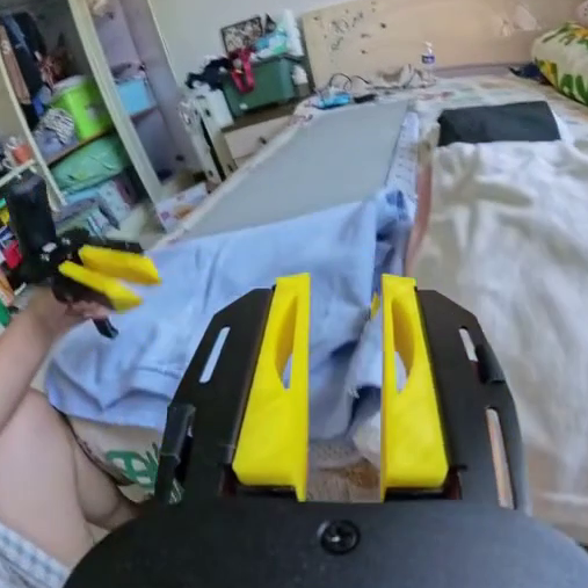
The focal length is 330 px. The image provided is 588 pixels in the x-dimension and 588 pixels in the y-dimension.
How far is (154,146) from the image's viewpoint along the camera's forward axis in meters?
3.052

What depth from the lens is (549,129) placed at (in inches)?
21.67

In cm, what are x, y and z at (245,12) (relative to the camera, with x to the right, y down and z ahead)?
(-48.7, -223.3, 210.1)

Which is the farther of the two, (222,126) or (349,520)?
(222,126)

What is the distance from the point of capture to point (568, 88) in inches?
38.42

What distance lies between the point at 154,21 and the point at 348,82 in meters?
1.940

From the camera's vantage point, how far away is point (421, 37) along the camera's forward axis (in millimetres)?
1861

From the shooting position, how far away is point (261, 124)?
2.129 meters

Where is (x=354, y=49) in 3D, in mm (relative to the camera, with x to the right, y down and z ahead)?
(384, -1839, 2065)

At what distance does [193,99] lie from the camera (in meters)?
2.195

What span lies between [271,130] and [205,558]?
2.397 m

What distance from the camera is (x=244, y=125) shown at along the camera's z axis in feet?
7.203

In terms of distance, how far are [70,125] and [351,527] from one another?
3.083 m

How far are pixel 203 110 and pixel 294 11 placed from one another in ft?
3.456

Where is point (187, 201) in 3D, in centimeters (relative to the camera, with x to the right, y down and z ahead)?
(-84.6, -71.1, 248.7)

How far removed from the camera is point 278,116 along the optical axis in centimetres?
210.0

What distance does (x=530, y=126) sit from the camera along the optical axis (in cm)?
57.5

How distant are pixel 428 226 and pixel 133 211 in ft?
9.607

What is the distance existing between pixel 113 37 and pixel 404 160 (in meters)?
3.196

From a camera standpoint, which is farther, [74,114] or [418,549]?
[74,114]

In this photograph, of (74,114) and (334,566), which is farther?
(74,114)
